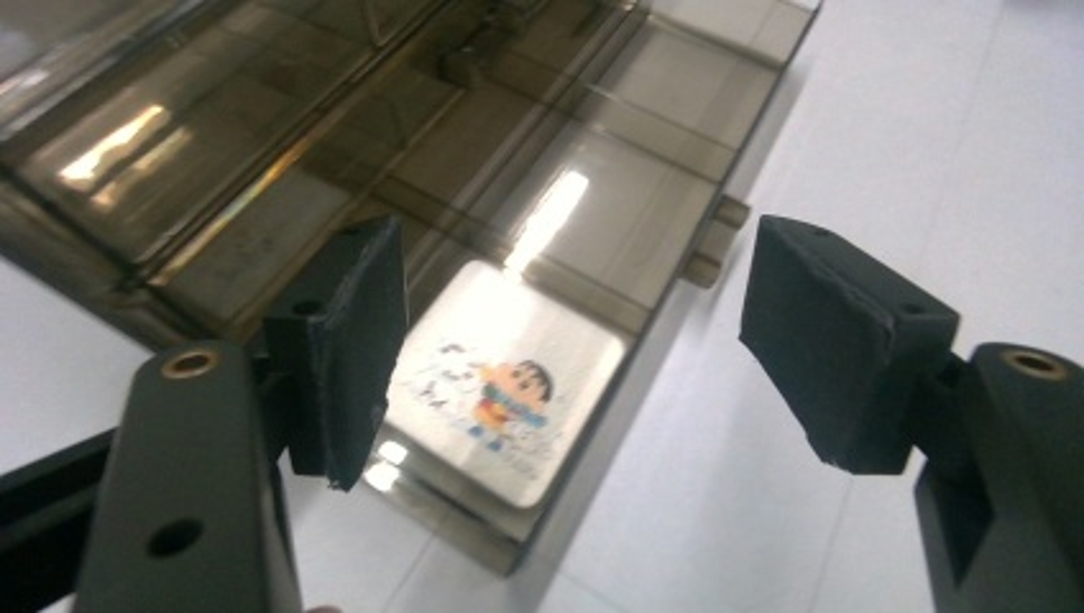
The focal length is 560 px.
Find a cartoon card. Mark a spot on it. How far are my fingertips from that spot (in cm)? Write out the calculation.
Where the fingertips would meet: at (566, 282), depth ≈ 10.8 cm
Cartoon card: at (510, 361), depth ≈ 17.1 cm
Ahead = object depth − fingertip depth = 17.1 − 10.8 = 6.3 cm
Right of the fingertips ≈ -1.5 cm
Down from the fingertips ≈ 2.1 cm
Total distance = √(ahead² + right² + down²) = √(6.3² + (-1.5)² + 2.1²) = 6.8 cm
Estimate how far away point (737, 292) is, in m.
0.185
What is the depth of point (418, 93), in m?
0.151
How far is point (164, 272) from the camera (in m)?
0.107
